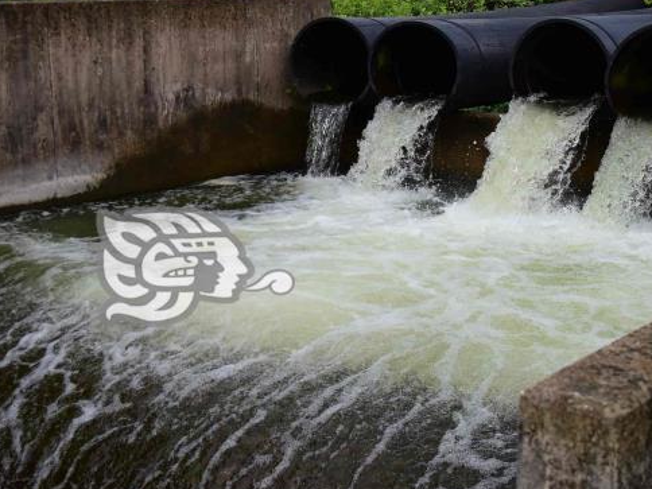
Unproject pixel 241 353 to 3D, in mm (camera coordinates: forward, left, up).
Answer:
(5266, 408, -527)

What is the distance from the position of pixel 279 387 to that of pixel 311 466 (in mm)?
735

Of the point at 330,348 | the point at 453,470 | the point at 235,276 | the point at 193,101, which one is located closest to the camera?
the point at 453,470

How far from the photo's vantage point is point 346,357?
5168mm

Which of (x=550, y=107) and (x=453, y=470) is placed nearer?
(x=453, y=470)

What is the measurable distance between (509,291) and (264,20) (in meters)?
4.71

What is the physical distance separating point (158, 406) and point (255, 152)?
5555 millimetres

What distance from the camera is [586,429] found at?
94.1 inches

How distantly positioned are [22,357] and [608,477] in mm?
3732

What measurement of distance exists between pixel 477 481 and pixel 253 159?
6419 mm

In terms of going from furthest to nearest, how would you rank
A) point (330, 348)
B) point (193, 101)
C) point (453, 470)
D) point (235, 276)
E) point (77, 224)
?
point (193, 101) → point (77, 224) → point (235, 276) → point (330, 348) → point (453, 470)

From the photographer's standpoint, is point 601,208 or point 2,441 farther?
point 601,208

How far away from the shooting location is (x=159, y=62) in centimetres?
926

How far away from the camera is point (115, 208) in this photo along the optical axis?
8.74m

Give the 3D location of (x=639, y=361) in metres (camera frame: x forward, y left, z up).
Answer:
(2.65, -0.75, -0.28)

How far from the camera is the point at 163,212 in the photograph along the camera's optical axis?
852 cm

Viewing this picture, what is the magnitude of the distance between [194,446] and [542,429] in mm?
2209

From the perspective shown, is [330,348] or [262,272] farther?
[262,272]

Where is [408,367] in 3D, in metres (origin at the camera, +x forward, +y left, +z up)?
(5.03, -0.38, -0.56)

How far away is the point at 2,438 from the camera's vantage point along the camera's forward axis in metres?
4.76

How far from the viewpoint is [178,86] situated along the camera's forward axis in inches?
371

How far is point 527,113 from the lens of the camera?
8386 mm

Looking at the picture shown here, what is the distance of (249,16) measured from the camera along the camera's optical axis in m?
9.85
